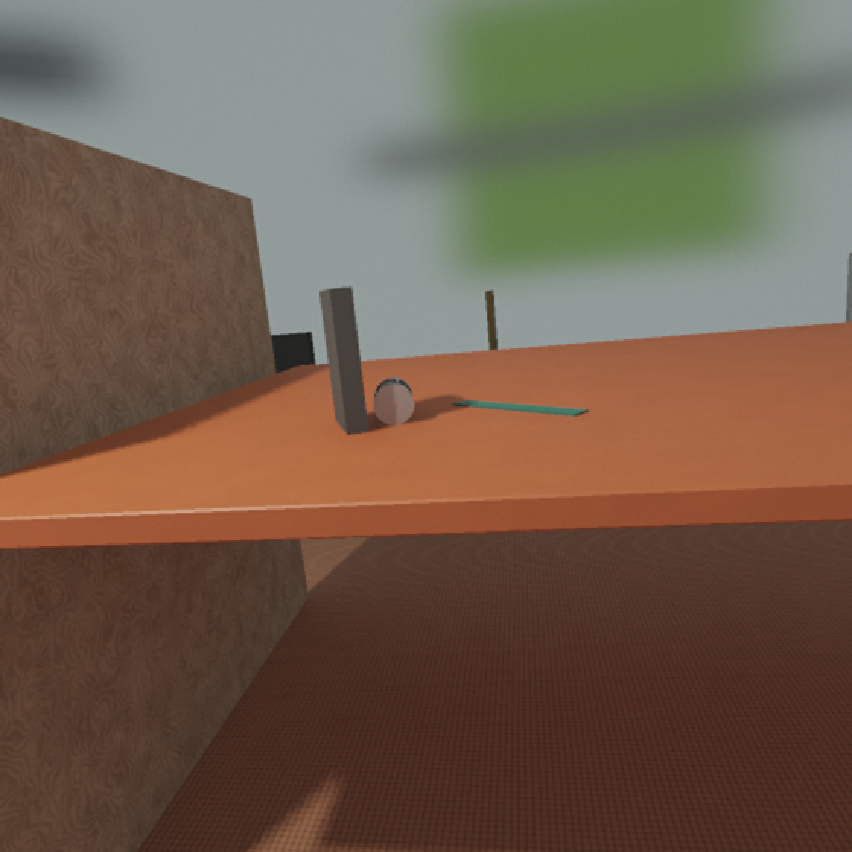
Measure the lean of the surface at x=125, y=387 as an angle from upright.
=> Roughly 0°
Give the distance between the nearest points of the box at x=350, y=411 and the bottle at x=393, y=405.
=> Roughly 1.3 cm
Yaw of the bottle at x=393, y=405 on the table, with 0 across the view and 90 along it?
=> Roughly 87°
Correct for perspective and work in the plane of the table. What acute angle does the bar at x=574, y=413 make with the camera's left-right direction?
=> Roughly 47°
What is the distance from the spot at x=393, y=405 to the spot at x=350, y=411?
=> Roughly 6.0 cm
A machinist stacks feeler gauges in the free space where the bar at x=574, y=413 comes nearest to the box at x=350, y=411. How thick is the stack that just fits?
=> Roughly 14.1 cm
